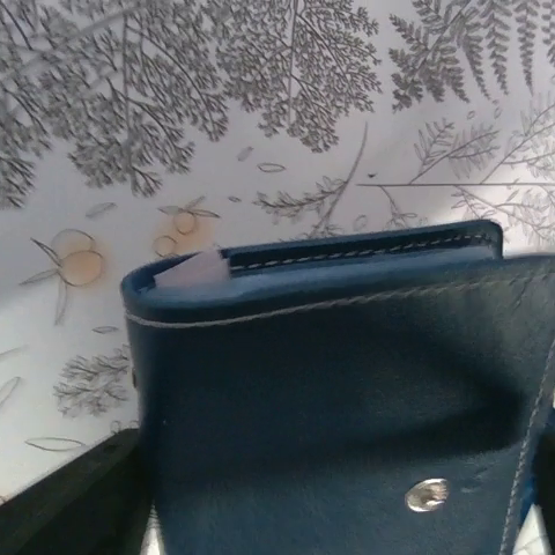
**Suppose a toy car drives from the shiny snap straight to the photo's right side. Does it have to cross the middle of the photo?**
no

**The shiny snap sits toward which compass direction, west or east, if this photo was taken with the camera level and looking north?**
east

